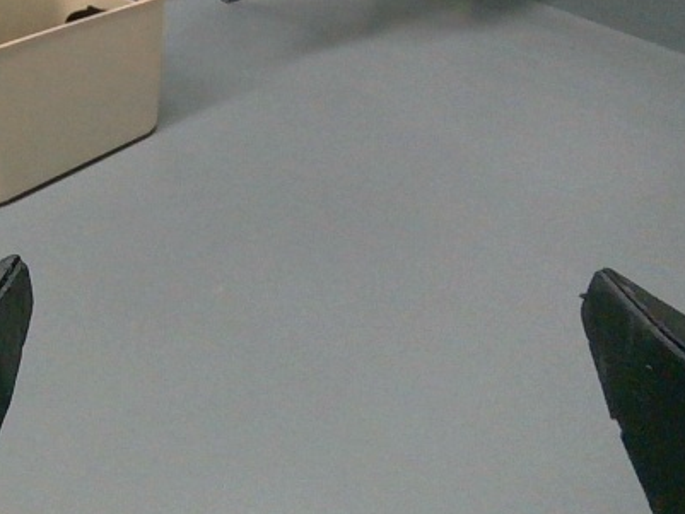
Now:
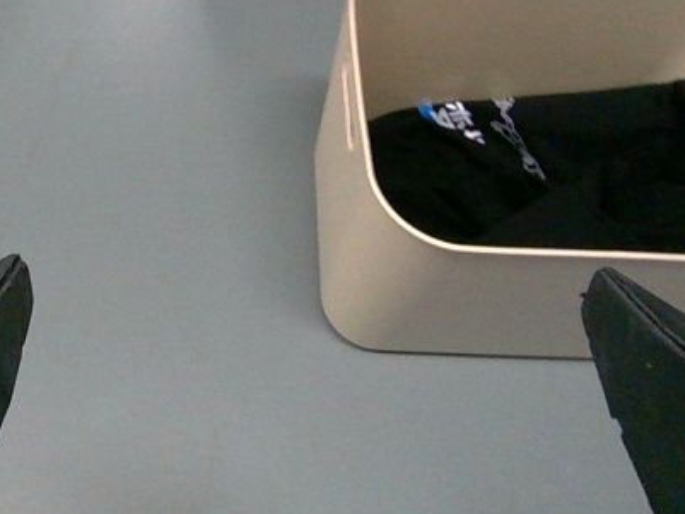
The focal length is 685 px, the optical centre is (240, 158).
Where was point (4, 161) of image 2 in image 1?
out of view
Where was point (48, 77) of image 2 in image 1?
out of view
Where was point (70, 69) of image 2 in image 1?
hidden
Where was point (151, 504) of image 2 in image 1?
out of view
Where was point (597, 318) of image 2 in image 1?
on the gripper
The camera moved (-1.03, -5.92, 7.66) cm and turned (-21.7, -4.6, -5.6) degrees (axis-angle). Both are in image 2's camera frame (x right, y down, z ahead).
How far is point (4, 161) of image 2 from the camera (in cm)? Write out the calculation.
Same point in image 1: out of view, so can't triangulate
Estimated depth ≈ 64.2 cm
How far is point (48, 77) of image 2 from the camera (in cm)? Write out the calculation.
Same point in image 1: out of view, so can't triangulate
Estimated depth ≈ 70.7 cm
